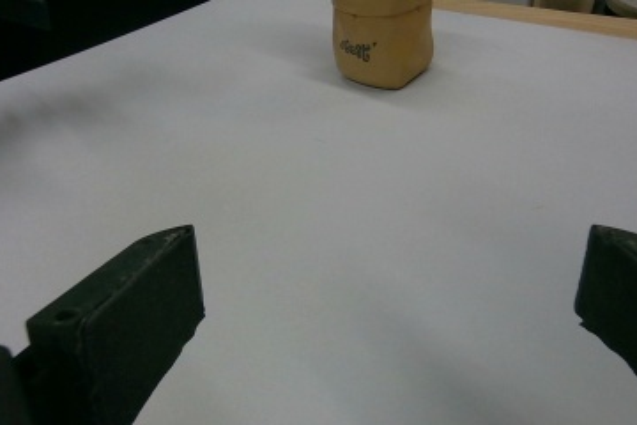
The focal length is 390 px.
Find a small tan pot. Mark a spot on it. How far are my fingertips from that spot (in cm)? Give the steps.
Where the fingertips would meet: pixel (383, 234), depth ≈ 11.2 cm
Small tan pot: pixel (383, 48), depth ≈ 29.1 cm
Ahead = object depth - fingertip depth = 29.1 - 11.2 = 17.9 cm
Right of the fingertips ≈ 1.4 cm
Down from the fingertips ≈ -13.0 cm
Straight-line distance = √(ahead² + right² + down²) = √(17.9² + 1.4² + (-13.0)²) = 22.2 cm
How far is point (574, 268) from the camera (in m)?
0.174
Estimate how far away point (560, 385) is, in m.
0.140
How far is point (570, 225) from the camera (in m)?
0.190
